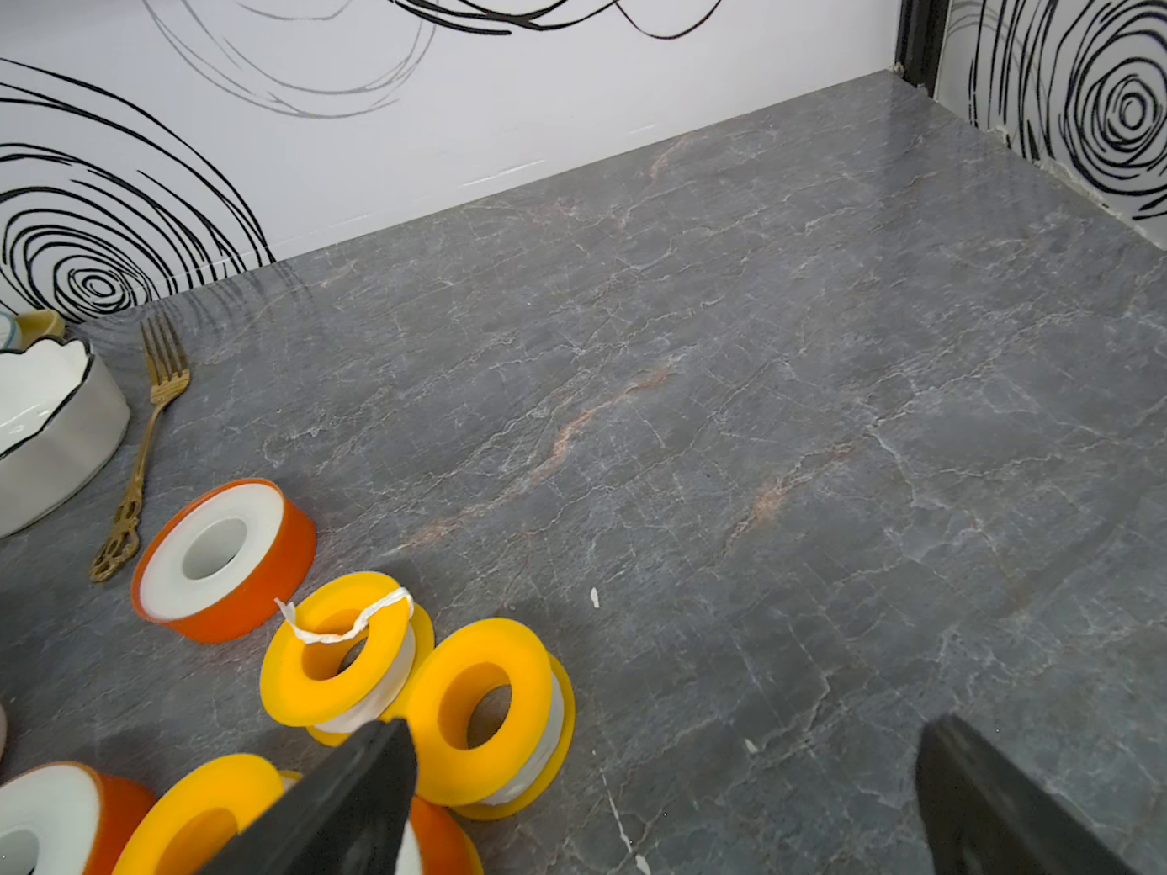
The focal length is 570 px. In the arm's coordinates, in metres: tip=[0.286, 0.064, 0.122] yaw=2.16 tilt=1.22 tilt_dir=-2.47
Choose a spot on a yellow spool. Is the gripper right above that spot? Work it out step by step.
Yellow spool: at (491, 778)
Where the gripper would land: (746, 858)
Gap right in the picture ≈ -0.076 m
Gap up in the picture ≈ 0.017 m
Picture right, in the arm's axes = (cos(yaw), sin(yaw)) = (cos(2.16), sin(2.16)) = (-0.556, 0.831)
Picture up, in the arm's axes = (-sin(yaw), cos(yaw)) = (-0.831, -0.556)
Move = gap right * picture right + gap up * picture up = -0.076 * (-0.556, 0.831) + 0.017 * (-0.831, -0.556) = (0.028, -0.073) m
New position = tip + move = (0.286, 0.064) + (0.028, -0.073) = (0.314, -0.009) m
Length of the move = sqrt(0.028^2 + (-0.073)^2) = 0.078 m
Lined up (within 0.02 m)? 0.078 >= 0.02, so no
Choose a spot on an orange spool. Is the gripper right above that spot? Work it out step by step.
Orange spool: at (228, 558)
Where the gripper would land: (746, 858)
Gap right in the picture ≈ -0.245 m
Gap up in the picture ≈ 0.117 m
Picture right, in the arm's axes = (cos(yaw), sin(yaw)) = (cos(2.16), sin(2.16)) = (-0.556, 0.831)
Picture up, in the arm's axes = (-sin(yaw), cos(yaw)) = (-0.831, -0.556)
Move = gap right * picture right + gap up * picture up = -0.245 * (-0.556, 0.831) + 0.117 * (-0.831, -0.556) = (0.039, -0.269) m
New position = tip + move = (0.286, 0.064) + (0.039, -0.269) = (0.325, -0.205) m
Length of the move = sqrt(0.039^2 + (-0.269)^2) = 0.272 m
Lined up (within 0.02 m)? 0.272 >= 0.02, so no
